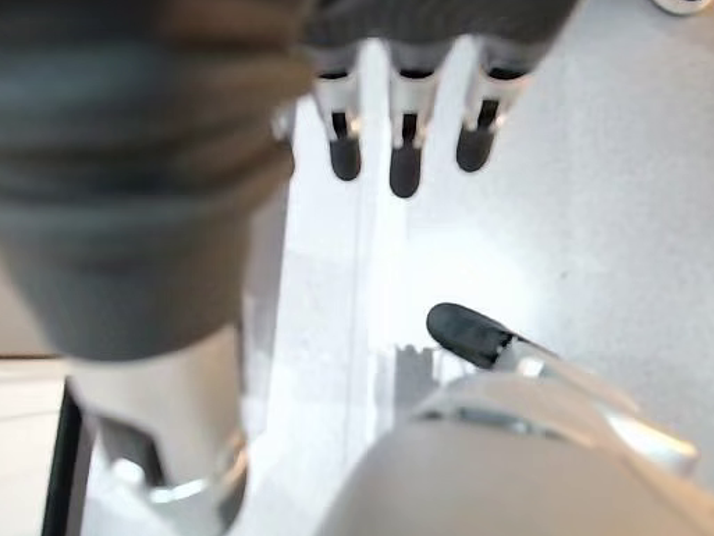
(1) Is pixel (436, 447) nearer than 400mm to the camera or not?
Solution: yes
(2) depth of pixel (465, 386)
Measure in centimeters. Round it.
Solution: 22
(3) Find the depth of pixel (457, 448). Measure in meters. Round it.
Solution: 0.16
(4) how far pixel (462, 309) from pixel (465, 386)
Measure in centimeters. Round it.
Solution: 47
